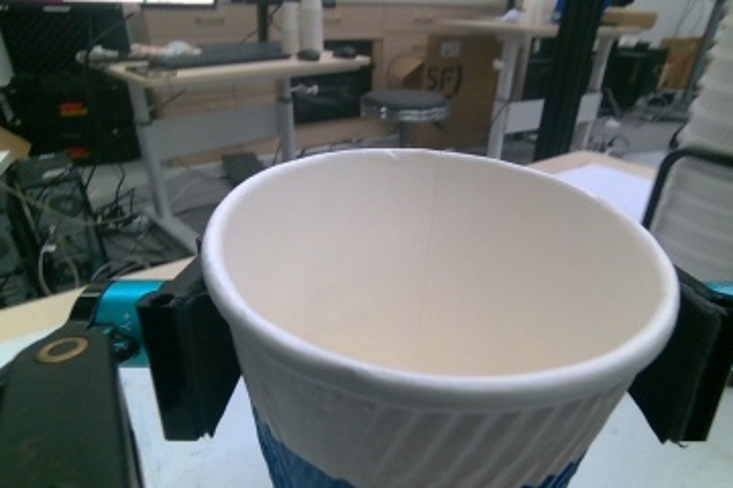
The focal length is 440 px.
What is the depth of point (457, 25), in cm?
221.8
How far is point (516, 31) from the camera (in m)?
1.897
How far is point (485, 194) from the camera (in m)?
0.097
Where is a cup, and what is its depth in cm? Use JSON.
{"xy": [436, 306], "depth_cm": 10.6}
